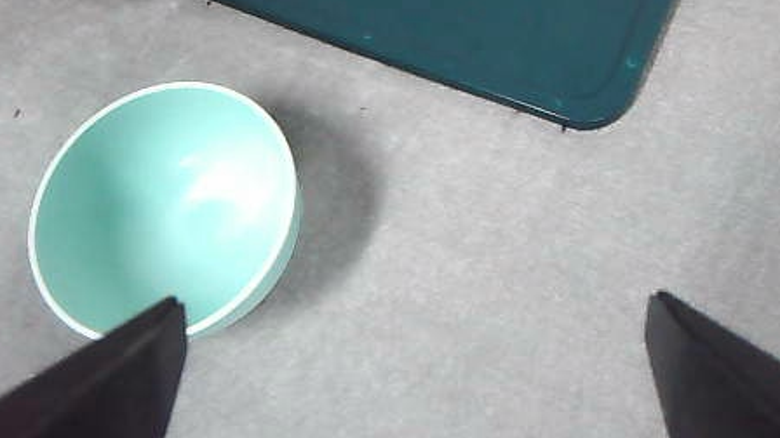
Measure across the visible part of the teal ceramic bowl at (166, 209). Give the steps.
Actual size ≈ 12.0 cm
Edges: (29, 212), (302, 207)
Apparent size = √((302 − 29)² + (212 − 207)²) = 273 px
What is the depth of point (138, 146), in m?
0.377
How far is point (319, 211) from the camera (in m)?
0.388
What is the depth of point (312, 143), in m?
0.405
